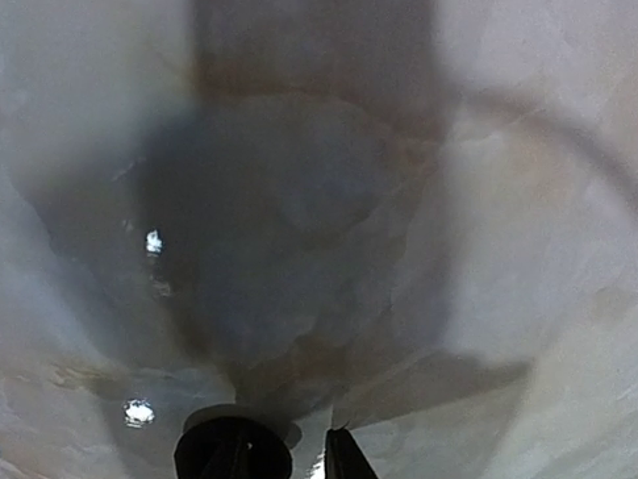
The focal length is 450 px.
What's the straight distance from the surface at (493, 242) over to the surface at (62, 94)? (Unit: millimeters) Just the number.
79
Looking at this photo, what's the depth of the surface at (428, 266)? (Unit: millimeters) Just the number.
80
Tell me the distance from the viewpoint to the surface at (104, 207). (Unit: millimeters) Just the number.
69
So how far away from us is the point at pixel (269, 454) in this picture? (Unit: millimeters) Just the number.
96
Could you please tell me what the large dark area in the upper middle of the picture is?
A shadow
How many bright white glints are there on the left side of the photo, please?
Two
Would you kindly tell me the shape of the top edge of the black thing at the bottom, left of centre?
Rounded
